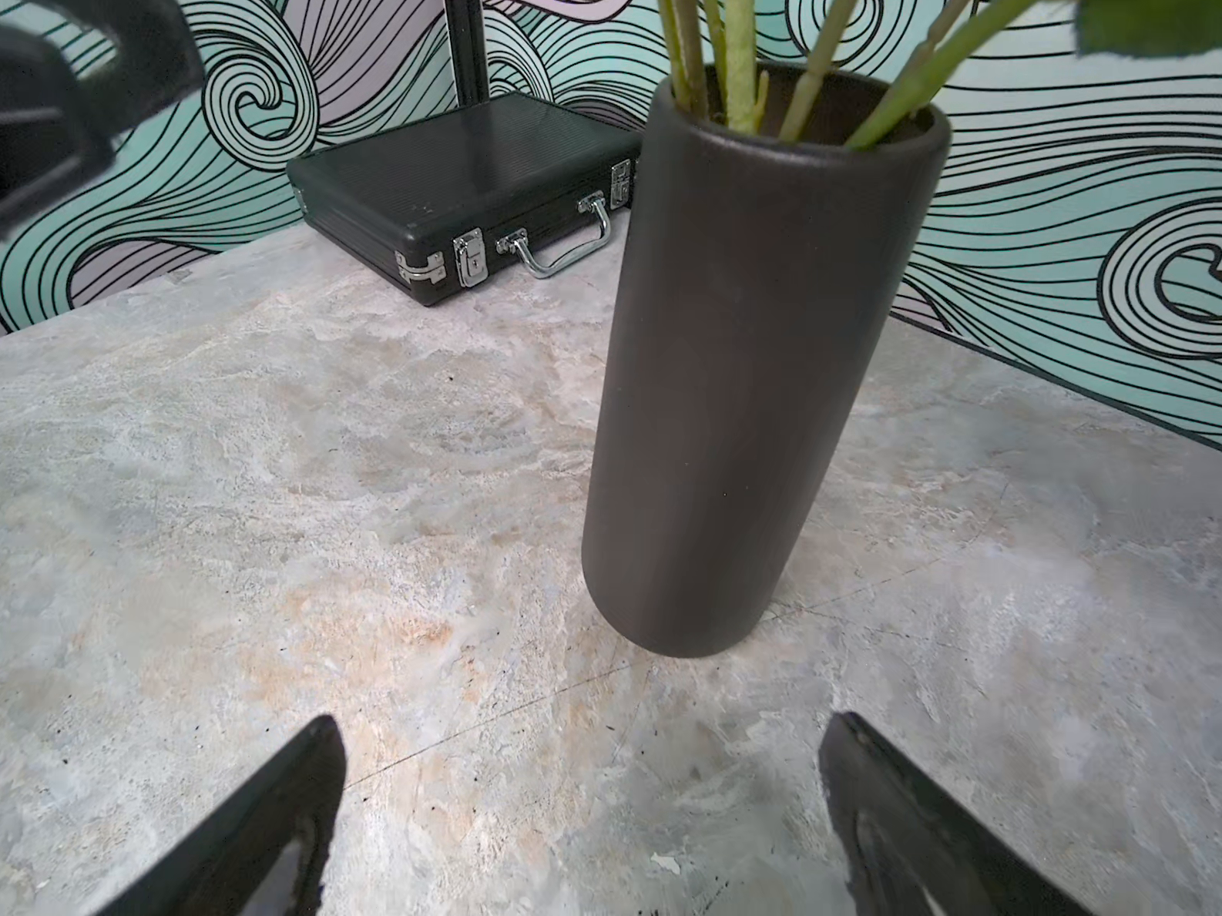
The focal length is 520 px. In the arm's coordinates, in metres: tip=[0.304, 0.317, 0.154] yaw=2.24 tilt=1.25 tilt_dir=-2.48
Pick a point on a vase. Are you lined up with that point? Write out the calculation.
Vase: at (757, 376)
Going straight down, the gripper lands at: (563, 881)
Offset right in the image ~ 0.049 m
Offset up in the image ~ 0.085 m
Image right, in the arm's axes = (cos(yaw), sin(yaw)) = (cos(2.24), sin(2.24)) = (-0.620, 0.784)
Image up, in the arm's axes = (-sin(yaw), cos(yaw)) = (-0.784, -0.620)
Move = offset right * image right + offset up * image up = 0.049 * (-0.620, 0.784) + 0.085 * (-0.784, -0.620) = (-0.097, -0.014) m
New position = tip + move = (0.304, 0.317) + (-0.097, -0.014) = (0.207, 0.303) m
Distance to move = sqrt((-0.097)**2 + (-0.014)**2) = 0.098 m
Lined up (within 0.02 m)? 0.098 >= 0.02, so no
